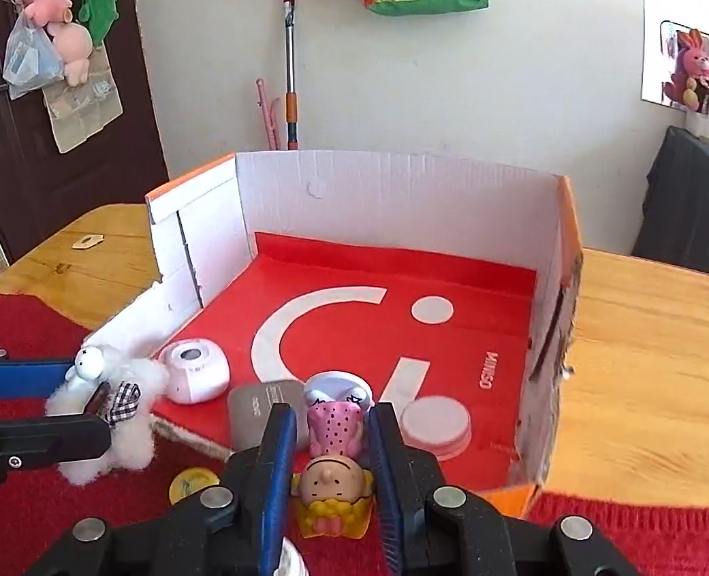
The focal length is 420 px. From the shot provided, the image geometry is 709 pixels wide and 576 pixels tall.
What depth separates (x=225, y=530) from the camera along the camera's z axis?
0.067 m

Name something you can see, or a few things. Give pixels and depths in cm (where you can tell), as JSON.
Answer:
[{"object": "grey case", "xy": [257, 413]}, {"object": "wooden table", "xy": [673, 365], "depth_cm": 25.5}]

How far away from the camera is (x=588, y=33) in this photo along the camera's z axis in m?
0.862

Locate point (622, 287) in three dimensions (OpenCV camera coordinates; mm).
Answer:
(257, -3, 343)

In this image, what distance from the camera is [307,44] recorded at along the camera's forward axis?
1.169 meters

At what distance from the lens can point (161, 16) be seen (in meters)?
1.241

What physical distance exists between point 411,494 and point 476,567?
0.079 ft

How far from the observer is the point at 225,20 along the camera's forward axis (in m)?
1.189

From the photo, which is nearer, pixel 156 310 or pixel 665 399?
pixel 665 399

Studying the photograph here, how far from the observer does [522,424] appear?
22.1cm

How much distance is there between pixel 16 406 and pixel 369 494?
317mm

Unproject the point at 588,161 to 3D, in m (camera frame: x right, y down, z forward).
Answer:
(0.696, -0.379, 1.073)

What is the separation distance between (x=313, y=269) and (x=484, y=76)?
3.242 ft

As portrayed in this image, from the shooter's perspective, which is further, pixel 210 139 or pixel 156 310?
pixel 210 139

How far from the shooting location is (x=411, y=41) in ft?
3.498

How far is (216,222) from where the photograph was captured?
347 millimetres

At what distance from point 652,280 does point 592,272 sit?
0.073 m

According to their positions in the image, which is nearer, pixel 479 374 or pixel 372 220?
pixel 479 374
